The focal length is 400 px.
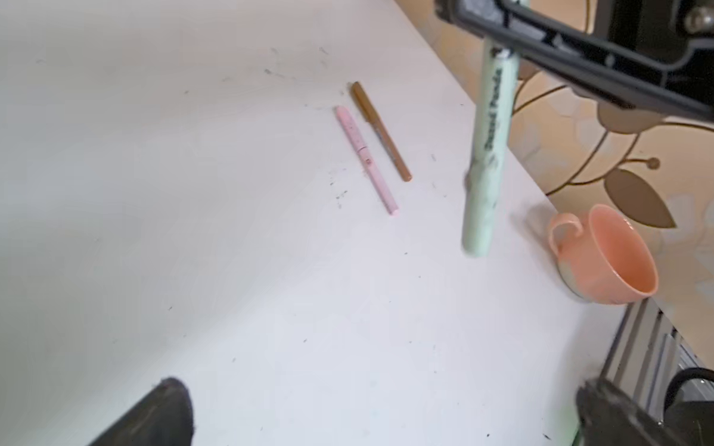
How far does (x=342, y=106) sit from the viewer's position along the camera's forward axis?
475 millimetres

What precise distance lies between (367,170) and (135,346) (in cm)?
26.2

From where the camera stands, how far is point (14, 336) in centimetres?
26.3

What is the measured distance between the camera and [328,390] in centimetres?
32.9

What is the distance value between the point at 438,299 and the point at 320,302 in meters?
0.130

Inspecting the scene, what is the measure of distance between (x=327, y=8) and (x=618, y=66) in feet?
1.753

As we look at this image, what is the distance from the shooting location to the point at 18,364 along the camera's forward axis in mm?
259

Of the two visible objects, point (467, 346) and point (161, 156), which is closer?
point (161, 156)

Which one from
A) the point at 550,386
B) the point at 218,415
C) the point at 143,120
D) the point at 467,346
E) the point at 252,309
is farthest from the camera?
the point at 550,386

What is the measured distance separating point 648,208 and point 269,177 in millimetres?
549

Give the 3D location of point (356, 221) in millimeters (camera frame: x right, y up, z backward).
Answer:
(1, 4, -413)

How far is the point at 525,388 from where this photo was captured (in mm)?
417

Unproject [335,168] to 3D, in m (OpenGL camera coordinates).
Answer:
(-0.022, 0.057, -0.431)

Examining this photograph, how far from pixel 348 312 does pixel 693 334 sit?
1.875 feet

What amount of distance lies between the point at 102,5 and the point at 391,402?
1.441 feet

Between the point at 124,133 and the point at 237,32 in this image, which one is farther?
the point at 237,32

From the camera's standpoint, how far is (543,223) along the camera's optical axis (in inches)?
22.19

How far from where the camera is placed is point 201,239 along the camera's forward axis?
335 millimetres

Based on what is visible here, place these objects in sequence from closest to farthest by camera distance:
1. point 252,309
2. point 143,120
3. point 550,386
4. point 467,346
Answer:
point 252,309 < point 143,120 < point 467,346 < point 550,386

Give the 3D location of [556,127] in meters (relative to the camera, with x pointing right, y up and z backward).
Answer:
(0.326, 0.147, -0.613)

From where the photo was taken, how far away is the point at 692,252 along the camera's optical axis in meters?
0.546

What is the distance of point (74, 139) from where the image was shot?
325mm

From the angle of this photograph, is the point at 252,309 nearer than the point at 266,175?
Yes
